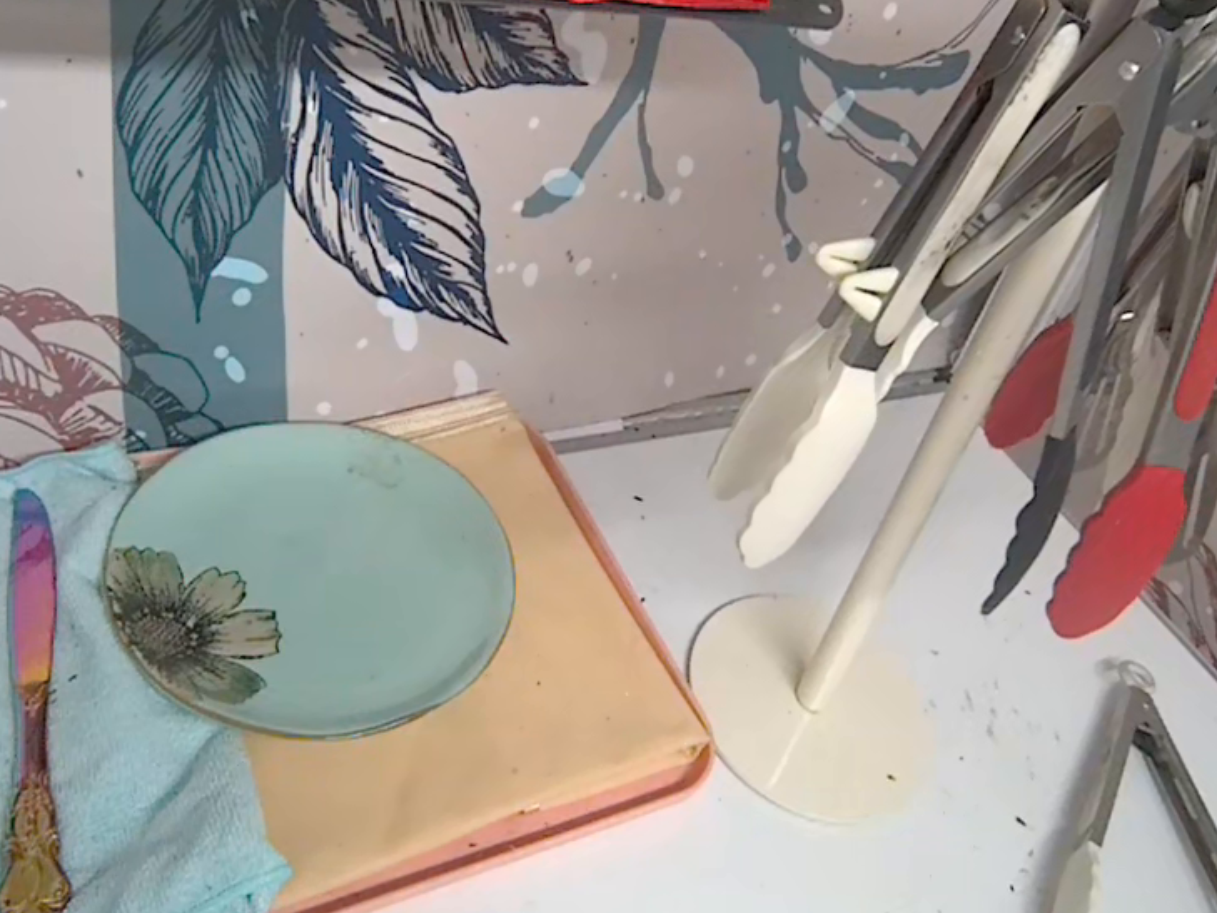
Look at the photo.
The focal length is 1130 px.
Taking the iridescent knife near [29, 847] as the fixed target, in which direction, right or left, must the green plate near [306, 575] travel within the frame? Left.
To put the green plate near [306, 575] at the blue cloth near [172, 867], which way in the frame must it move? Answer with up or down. Down.
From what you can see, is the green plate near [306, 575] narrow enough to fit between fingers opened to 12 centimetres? Nope.
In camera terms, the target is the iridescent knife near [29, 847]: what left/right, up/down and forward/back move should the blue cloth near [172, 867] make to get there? 6.3 centimetres to the left / 0.1 centimetres up / 1.7 centimetres forward.
